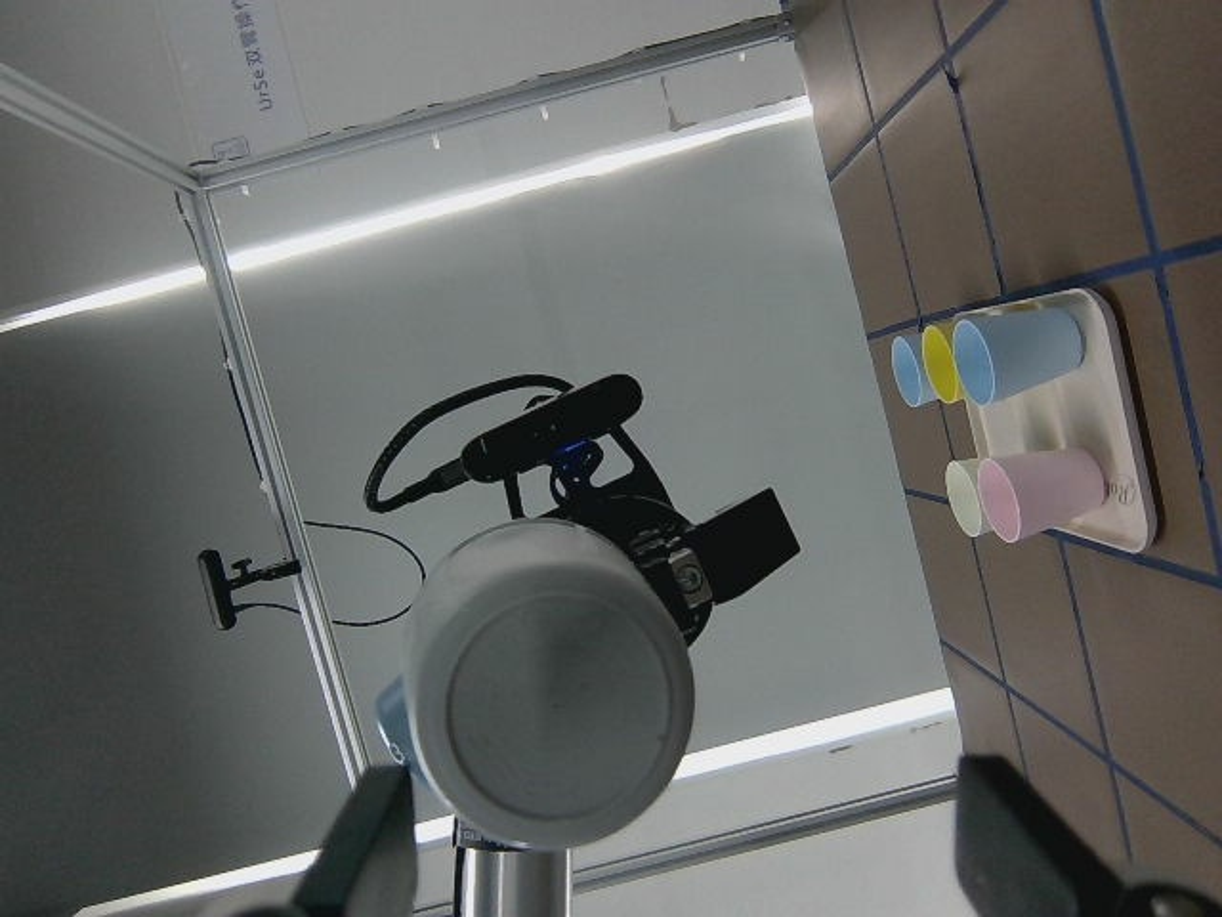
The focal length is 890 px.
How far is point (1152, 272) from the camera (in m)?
0.629
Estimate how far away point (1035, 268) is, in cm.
78.8
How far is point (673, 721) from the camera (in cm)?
28.9
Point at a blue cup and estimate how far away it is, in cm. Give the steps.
Position in the image: (1012, 352)
Endpoints: (1008, 313), (1030, 389)
Span in pixels = sqrt((1030 - 1008)^2 + (389 - 313)^2) = 79 px
Real span ≈ 6.6 cm
Distance from the camera = focal length * real span / span in pixels = 890 * 6.6 / 79 = 74.4 cm
